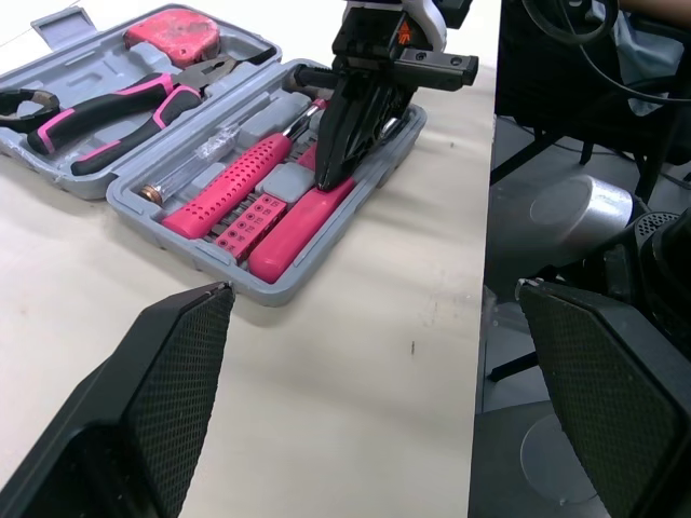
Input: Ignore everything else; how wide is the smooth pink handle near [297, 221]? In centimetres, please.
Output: 2.0 cm
